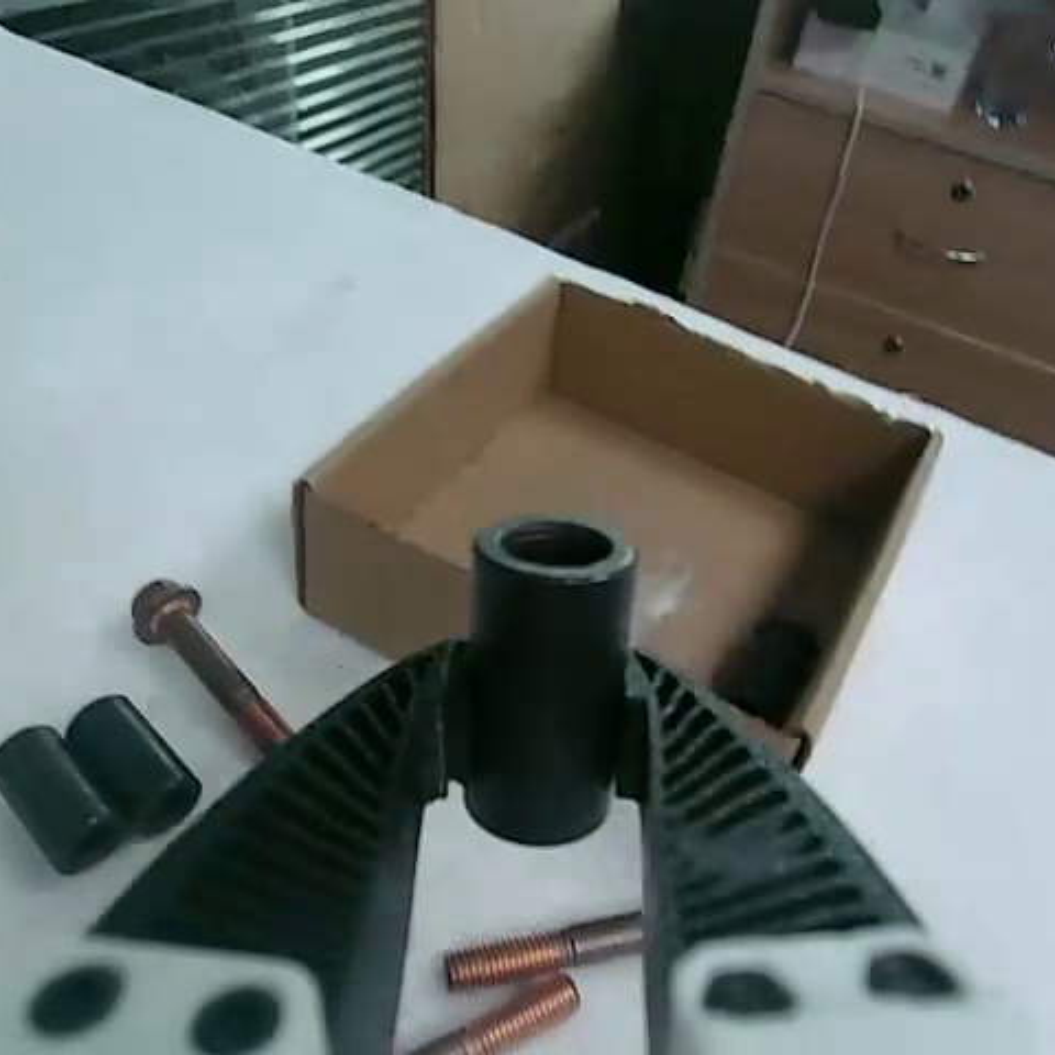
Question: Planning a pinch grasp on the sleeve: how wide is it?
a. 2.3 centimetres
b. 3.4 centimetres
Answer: a.

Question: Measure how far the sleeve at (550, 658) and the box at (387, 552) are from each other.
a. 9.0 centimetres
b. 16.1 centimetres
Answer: b.

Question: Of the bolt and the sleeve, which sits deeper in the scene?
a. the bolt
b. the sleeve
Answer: a.

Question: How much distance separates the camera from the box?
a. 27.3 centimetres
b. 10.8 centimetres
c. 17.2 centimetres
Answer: a.

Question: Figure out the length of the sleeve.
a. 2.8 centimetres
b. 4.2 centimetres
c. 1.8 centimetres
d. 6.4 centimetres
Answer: b.

